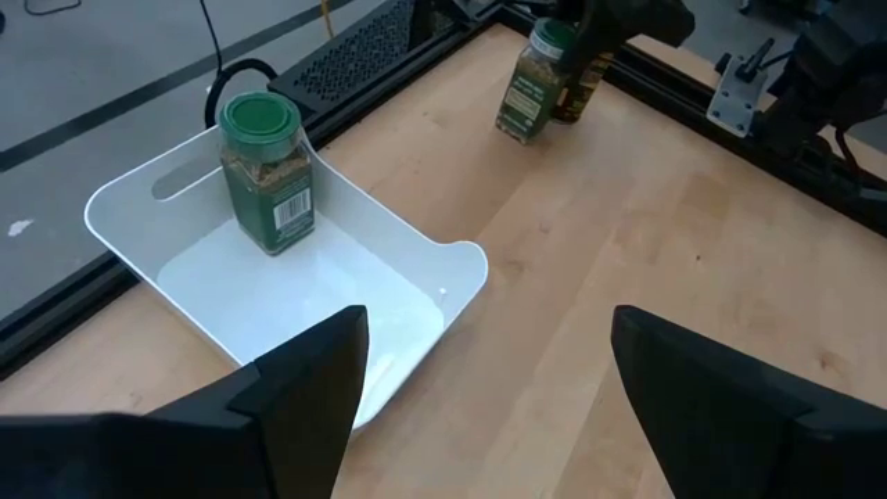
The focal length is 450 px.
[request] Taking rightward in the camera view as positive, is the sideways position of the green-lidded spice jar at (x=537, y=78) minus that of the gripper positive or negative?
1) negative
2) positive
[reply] 2) positive
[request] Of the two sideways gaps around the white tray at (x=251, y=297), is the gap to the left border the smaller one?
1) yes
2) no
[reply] 1) yes
